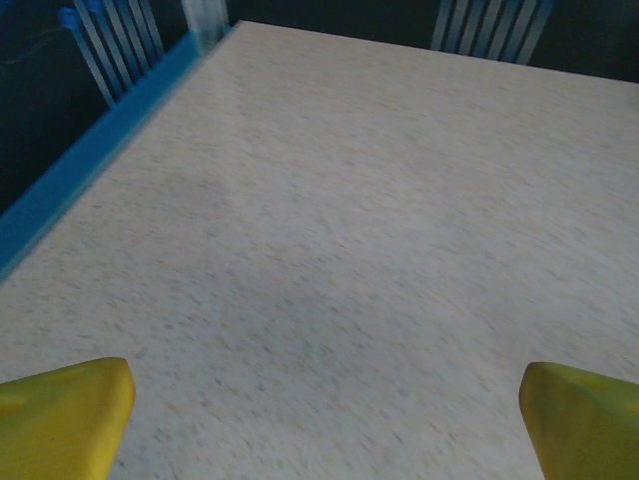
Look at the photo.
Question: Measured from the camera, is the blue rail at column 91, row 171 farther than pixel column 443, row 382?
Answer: Yes

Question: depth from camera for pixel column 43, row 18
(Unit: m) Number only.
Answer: 0.354

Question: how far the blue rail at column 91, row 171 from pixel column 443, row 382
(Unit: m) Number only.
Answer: 0.378

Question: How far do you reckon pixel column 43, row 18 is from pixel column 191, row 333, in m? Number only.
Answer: 0.325

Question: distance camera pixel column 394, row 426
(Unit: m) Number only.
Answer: 0.238

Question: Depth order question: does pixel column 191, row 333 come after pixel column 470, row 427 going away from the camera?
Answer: Yes

